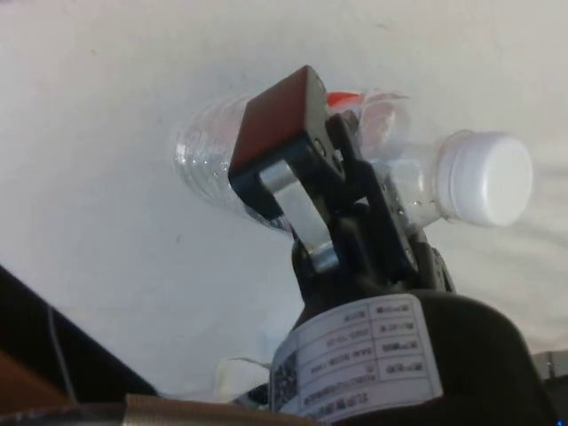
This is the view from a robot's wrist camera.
The surface at (27, 130) sits 54.8 centimeters from the camera.
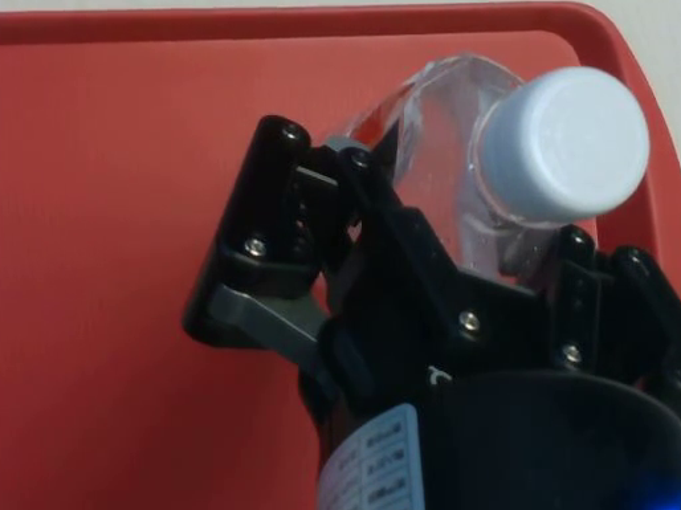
The surface at (501, 60) sits 41.3 centimeters from the camera.
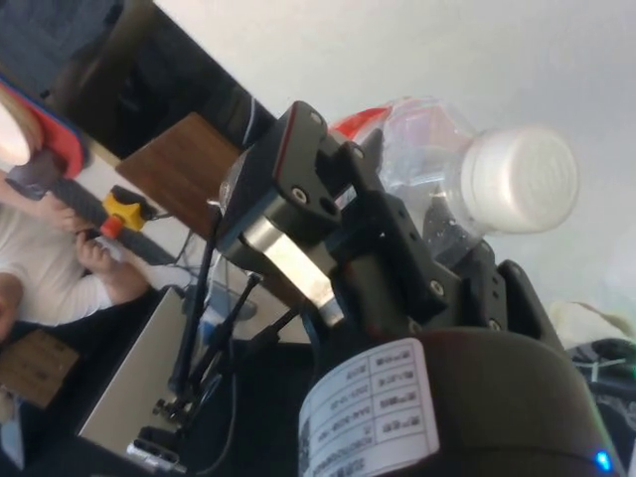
The white sleeve at (91, 295) sits 195.0 centimeters from the camera.
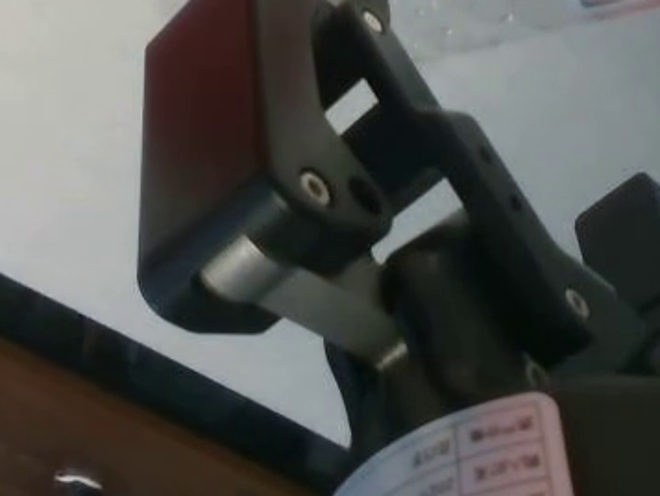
The surface at (302, 459) sits 82.6 centimeters from the camera.
